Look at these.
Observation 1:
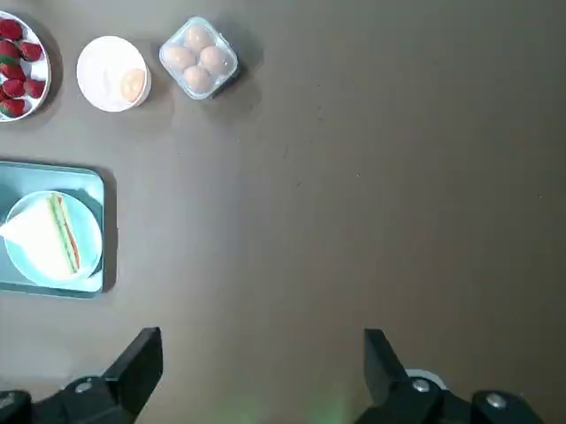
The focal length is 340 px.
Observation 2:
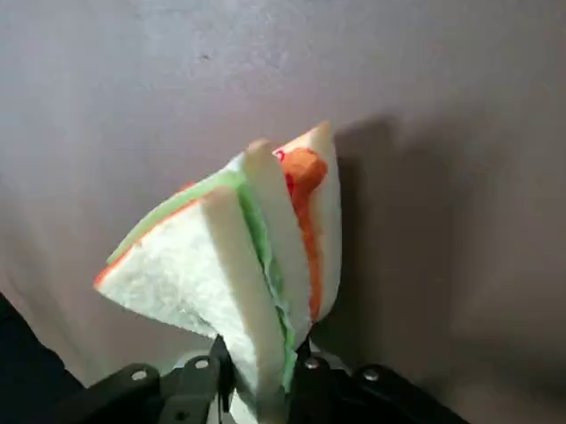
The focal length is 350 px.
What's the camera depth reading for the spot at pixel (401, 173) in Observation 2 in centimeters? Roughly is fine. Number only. 11
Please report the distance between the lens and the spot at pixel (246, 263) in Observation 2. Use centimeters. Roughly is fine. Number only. 9
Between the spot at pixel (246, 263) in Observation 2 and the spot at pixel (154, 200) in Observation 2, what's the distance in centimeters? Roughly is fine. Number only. 14
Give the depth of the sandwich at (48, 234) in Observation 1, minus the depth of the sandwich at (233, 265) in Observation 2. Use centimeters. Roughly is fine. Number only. 49
